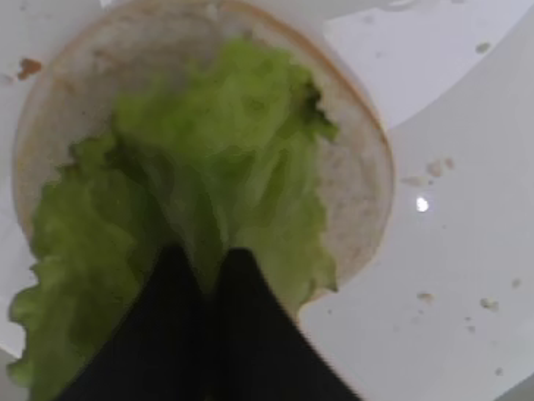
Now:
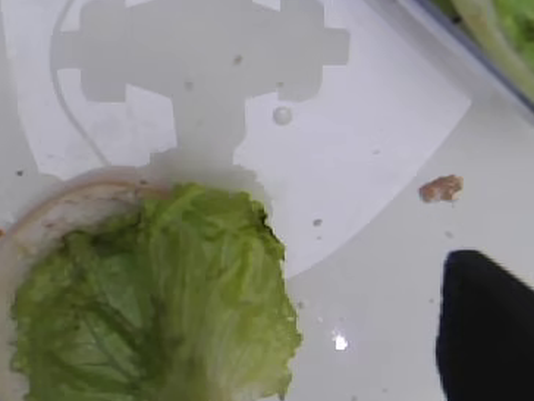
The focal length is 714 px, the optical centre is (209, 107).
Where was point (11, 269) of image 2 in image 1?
[53, 113]
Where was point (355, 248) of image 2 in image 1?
out of view
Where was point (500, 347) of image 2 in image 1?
on the gripper
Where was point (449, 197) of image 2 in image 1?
out of view
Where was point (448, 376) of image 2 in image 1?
on the gripper
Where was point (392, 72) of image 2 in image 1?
out of view
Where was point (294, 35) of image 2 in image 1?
out of view
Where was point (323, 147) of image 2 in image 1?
out of view
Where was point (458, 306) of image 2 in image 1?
on the gripper
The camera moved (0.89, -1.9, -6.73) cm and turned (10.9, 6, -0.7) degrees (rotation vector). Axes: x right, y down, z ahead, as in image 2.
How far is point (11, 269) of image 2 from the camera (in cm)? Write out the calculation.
In image 1: (53, 113)
Lens distortion: small
With the camera's turn undone = (53, 113) rotated by (-10.9, -6, 0.7) degrees = (-33, 251)
Disparity in x = -33 - 11 = -44 px
Pixels from centre = -33 - 209 = -242 px
Depth = (focal length · move right - pixels from centre · move ahead) / disparity = (714 · 0.89 - (-242) · (-6.73)) / (-44) = (635.46 - 1628.66) / (-44) = -993.2 / (-44) = 22.6 cm
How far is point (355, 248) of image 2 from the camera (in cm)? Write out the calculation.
In image 1: out of view, so can't triangulate
Depth ≈ 23.7 cm
